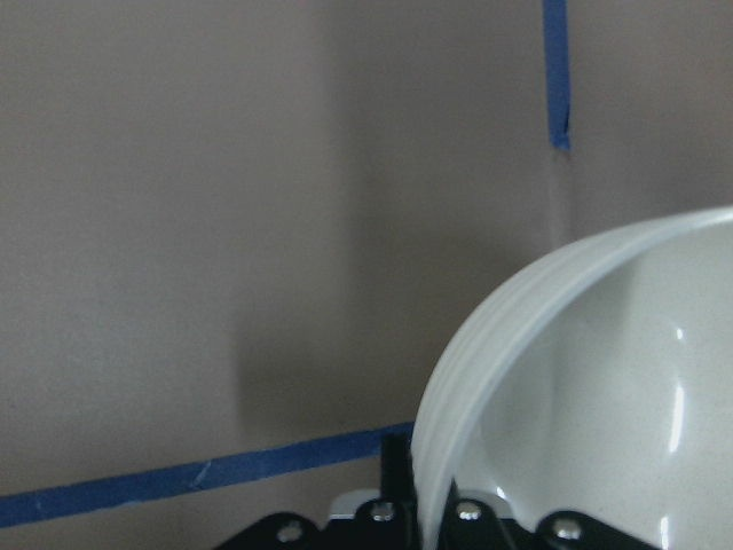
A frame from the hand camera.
Ranking pixel (x=91, y=444) and pixel (x=715, y=127) by depth, the farther comes out as pixel (x=715, y=127).
The distance separating pixel (x=53, y=501) and pixel (x=325, y=378) is roughly 91 mm.
The depth of pixel (x=600, y=250) is 163 mm.
The camera sees pixel (x=420, y=461) at a depth of 130 mm.
In this image, the depth of pixel (x=21, y=254) is roughly 156 mm.
